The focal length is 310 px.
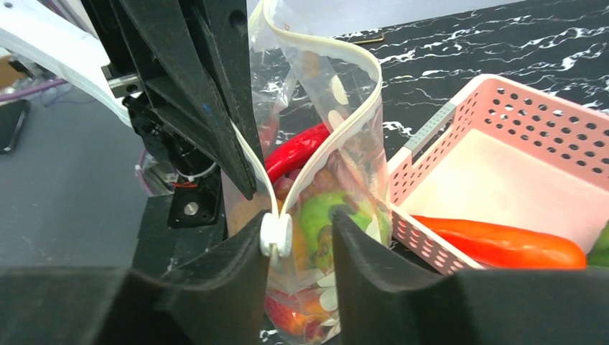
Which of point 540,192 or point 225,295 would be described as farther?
point 540,192

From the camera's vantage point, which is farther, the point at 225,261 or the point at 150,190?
the point at 150,190

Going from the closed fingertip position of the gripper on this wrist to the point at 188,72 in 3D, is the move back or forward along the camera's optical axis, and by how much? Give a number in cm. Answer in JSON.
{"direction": "back", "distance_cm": 2.1}

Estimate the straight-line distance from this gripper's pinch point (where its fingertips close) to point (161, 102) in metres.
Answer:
0.102

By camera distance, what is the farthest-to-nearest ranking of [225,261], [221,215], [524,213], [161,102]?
[221,215] > [524,213] > [161,102] > [225,261]

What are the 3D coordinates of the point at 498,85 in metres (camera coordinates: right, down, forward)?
(0.217, -0.101, 0.345)

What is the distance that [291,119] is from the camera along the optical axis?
0.488m

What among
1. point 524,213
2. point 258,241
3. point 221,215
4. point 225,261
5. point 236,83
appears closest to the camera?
point 225,261

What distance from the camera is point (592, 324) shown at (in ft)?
0.098

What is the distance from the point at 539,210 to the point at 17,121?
895 millimetres

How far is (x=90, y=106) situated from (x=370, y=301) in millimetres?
730

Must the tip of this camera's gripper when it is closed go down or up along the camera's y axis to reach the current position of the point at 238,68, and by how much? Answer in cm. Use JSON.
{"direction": "up", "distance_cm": 6.7}

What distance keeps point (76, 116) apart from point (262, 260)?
67.4 cm

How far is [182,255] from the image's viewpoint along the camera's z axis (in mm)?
390

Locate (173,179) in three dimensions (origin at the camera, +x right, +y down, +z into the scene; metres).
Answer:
(-0.193, 0.005, 0.455)

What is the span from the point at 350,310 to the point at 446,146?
0.329m

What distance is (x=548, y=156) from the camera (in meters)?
0.354

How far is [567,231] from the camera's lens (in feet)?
1.035

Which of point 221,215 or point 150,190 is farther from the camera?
point 150,190

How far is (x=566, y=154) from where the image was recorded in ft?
1.118

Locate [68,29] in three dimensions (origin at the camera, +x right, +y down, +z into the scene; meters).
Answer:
(-0.256, -0.158, 0.333)

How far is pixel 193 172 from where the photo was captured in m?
0.423

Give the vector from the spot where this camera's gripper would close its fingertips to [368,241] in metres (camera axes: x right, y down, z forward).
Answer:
(0.022, 0.002, -0.048)

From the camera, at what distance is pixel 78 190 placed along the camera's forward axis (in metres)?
0.491

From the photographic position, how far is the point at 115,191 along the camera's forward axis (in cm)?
47.4

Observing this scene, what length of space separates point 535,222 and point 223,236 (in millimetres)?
358

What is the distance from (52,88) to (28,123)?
0.109m
